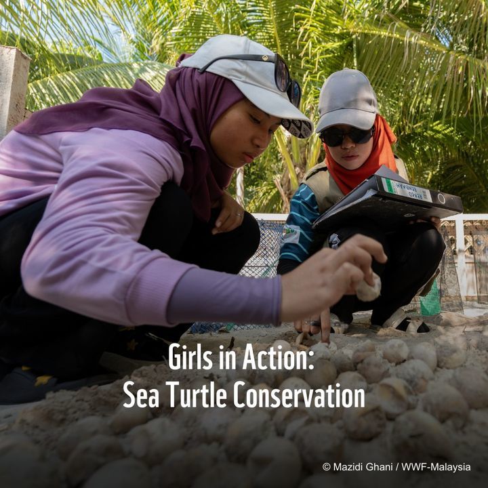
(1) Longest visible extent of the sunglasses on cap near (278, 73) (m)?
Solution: 0.17
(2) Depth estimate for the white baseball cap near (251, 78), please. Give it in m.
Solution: 1.27
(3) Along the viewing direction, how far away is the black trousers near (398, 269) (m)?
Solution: 1.61
